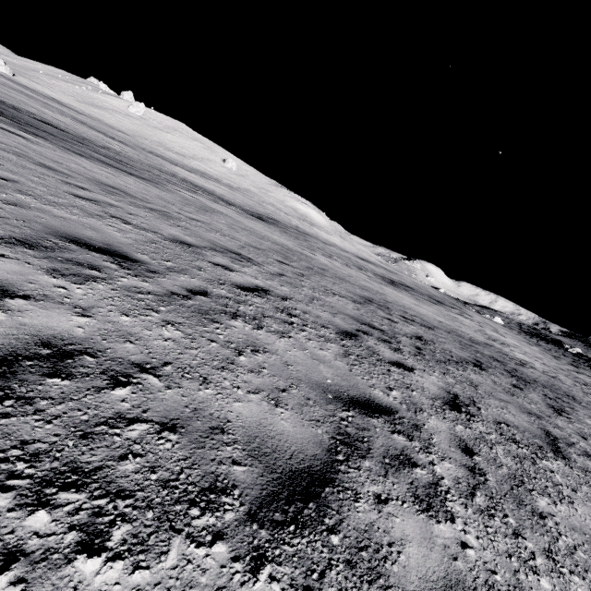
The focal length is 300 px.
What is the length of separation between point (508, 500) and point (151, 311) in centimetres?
425

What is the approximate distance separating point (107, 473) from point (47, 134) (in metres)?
17.3

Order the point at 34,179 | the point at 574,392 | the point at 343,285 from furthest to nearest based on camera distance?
1. the point at 574,392
2. the point at 343,285
3. the point at 34,179

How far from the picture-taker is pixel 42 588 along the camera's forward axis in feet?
3.58

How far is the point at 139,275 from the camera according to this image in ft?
13.1

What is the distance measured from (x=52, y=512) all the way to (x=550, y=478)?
217 inches

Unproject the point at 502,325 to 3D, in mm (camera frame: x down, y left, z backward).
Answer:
(6589, -45514, -64875)

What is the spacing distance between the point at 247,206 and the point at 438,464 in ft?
116

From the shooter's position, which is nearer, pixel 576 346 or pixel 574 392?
pixel 574 392

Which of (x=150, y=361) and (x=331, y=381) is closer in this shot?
(x=150, y=361)

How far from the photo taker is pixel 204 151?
243ft

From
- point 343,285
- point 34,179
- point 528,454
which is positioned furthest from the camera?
point 343,285

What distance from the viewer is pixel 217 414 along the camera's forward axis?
2.30 metres

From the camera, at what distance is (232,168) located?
74.9 metres

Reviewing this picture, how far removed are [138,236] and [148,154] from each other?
37.2 m

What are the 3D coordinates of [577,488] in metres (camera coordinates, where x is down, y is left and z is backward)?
(2.69, -3.93, -4.11)

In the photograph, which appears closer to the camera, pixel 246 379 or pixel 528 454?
pixel 246 379

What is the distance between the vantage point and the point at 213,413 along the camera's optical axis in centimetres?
229

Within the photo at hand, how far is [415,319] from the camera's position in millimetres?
12414

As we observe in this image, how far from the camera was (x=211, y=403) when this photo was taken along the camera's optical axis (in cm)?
238

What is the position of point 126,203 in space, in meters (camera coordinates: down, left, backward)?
(-2.38, 4.36, -7.65)

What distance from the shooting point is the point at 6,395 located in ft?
5.52

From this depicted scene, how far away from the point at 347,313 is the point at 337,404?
177 inches
